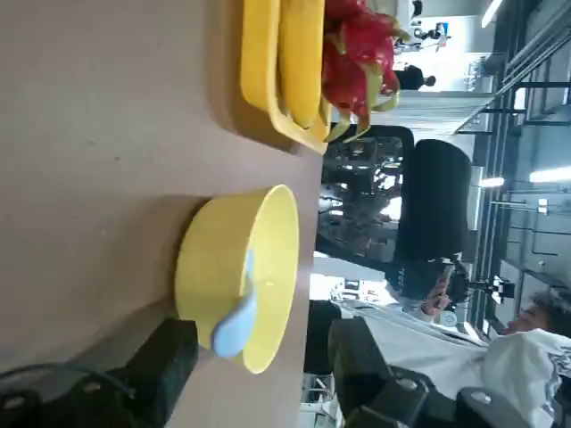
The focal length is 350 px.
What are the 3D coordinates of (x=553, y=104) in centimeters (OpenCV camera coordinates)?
(389.2, -165.8, 501.8)

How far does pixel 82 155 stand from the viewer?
0.13 meters

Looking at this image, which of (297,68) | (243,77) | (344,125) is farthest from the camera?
(344,125)

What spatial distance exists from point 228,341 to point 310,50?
25.8cm

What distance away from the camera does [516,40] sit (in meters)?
5.26

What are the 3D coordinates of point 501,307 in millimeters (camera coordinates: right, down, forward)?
(3330, 1397, 5334)

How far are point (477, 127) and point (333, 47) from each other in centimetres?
655.3

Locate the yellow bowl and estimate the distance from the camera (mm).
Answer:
[224, 259], 175 mm

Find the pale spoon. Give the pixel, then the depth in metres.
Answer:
[236,317], 0.141 metres

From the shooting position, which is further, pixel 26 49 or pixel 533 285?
pixel 533 285

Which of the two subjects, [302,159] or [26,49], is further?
[302,159]

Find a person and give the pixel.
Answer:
(535, 349)

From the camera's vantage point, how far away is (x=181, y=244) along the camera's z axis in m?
0.19

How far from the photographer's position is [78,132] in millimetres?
126

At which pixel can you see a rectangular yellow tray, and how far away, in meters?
(260, 80), 0.238 meters

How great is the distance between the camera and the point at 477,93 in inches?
210.60

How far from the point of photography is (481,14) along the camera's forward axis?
5299mm

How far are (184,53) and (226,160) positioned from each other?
79 mm

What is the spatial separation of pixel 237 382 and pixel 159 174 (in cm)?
22.1

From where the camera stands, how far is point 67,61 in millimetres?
119

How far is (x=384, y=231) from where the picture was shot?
1156mm
